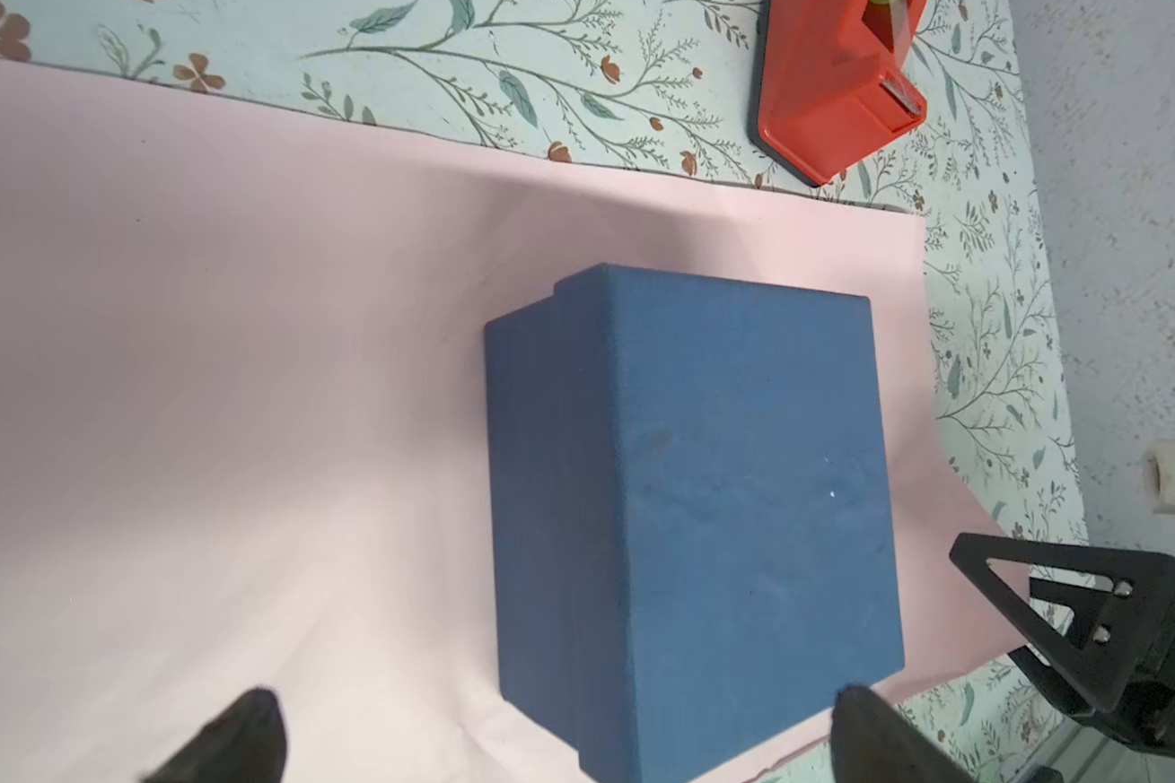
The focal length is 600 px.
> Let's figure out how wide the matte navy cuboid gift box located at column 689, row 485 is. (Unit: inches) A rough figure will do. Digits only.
6
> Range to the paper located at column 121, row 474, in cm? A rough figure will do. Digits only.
16
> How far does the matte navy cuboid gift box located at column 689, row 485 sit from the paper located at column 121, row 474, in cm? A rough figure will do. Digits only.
15
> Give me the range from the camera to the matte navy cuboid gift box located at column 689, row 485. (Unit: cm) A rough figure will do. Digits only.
17
